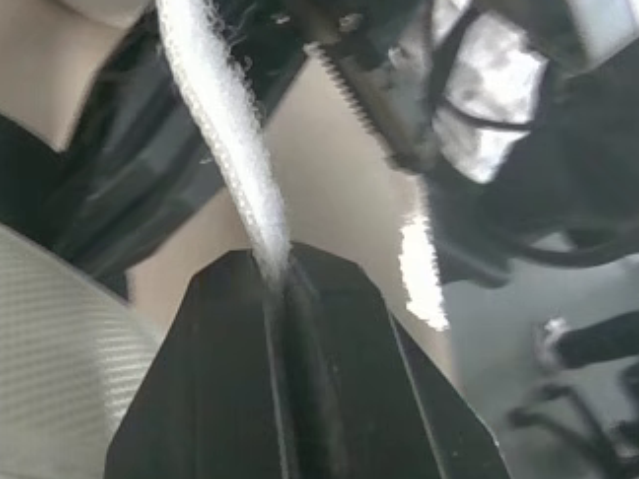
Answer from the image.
the spot at pixel (129, 468) depth (inches): 2.3
lens-to-spot at pixel (0, 476) distance (inches): 2.9
farther target (the spot at pixel (269, 345), the spot at pixel (60, 10)): spot at pixel (60, 10)
line length the spot at pixel (144, 73) to the spot at pixel (0, 476) (inches): 3.6
the spot at pixel (142, 446) distance from lens (inches): 2.4
the spot at pixel (139, 91) depth value (inches): 5.7
